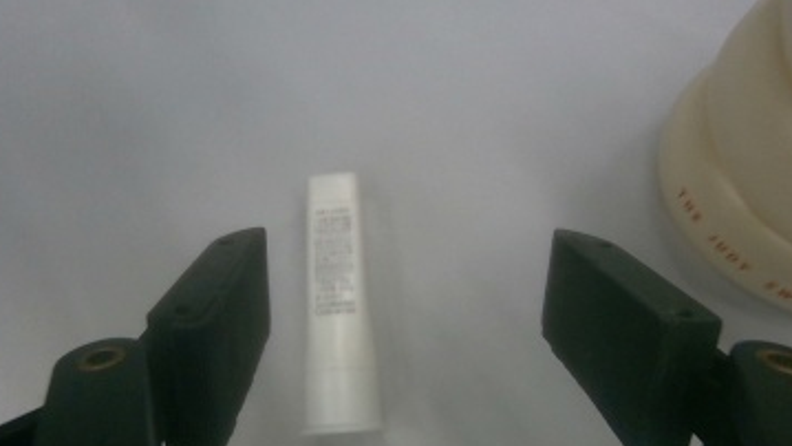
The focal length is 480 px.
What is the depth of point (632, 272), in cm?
8.1
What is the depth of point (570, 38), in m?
0.209
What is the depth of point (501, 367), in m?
0.162
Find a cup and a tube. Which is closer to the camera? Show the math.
Cup: pixel (757, 171), depth ≈ 12.8 cm
Tube: pixel (340, 299), depth ≈ 15.4 cm
Depths: 12.8 < 15.4
Answer: cup
